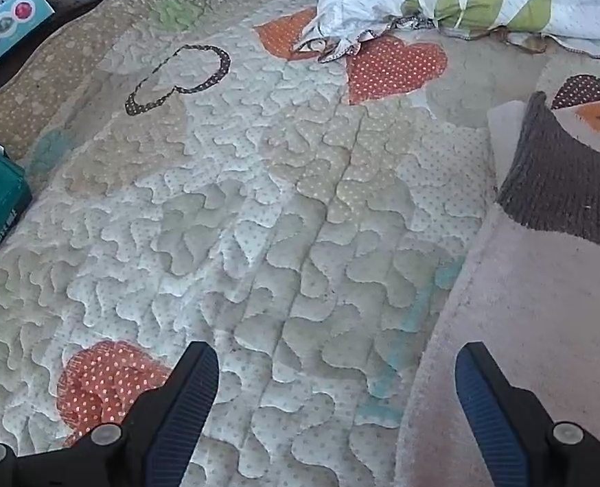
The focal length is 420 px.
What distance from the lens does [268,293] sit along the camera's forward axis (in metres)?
0.210

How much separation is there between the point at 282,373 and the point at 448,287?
8.8 centimetres

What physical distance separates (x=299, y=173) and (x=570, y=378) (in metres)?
0.184

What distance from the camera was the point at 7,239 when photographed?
279mm

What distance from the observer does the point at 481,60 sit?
28.7 centimetres

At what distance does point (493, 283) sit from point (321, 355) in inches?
3.22

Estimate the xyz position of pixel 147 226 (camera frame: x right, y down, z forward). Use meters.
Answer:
(-0.097, -0.011, 0.258)

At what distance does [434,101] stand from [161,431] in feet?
0.884

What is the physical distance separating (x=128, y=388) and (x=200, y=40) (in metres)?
0.367

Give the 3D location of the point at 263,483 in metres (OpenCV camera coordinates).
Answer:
(-0.016, 0.098, 0.152)

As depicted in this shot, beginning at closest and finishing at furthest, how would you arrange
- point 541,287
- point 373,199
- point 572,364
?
point 572,364
point 541,287
point 373,199

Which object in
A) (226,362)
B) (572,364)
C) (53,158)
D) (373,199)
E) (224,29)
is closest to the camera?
(572,364)

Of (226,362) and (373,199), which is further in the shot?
(373,199)

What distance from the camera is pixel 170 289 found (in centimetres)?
22.5

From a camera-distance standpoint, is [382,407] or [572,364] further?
[382,407]

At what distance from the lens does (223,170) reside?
27.5 centimetres

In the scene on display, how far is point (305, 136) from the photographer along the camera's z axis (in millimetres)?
275

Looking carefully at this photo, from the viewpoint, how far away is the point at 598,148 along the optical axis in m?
0.207

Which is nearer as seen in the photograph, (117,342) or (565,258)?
(565,258)

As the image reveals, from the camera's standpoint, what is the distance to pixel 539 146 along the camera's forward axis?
0.602ft

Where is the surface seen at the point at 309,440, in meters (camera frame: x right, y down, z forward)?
(0.003, 0.082, 0.162)

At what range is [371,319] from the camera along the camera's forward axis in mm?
192

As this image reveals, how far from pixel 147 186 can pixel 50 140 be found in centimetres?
17.1
